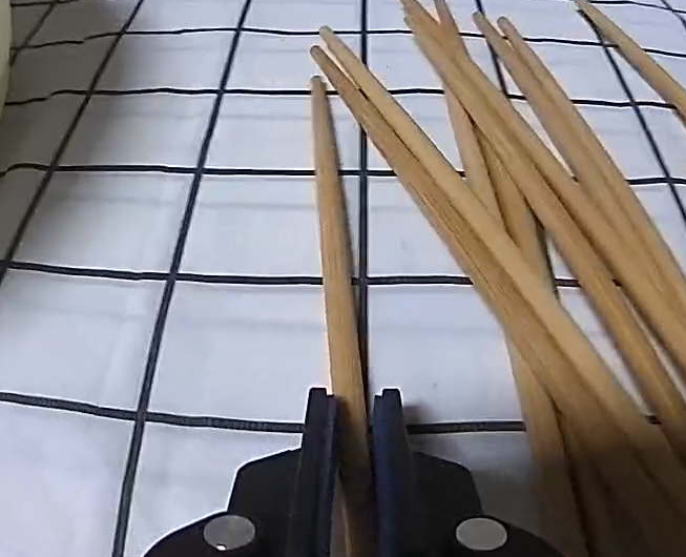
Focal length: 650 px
the spot at (677,218) depth from viewpoint:
0.168 meters.
the spot at (408,267) depth from viewpoint:
0.158 meters.
the spot at (457,541) depth from viewpoint:
0.078 meters.
the spot at (494,201) depth from viewpoint:
0.167 meters.
the spot at (273,385) depth from viewpoint:
0.138 meters.
the spot at (45,556) depth from viewpoint:
0.110 meters.
the spot at (54,85) camera range:
0.207 meters.
range the spot at (45,556) to the spot at (494,201):
0.137 meters.
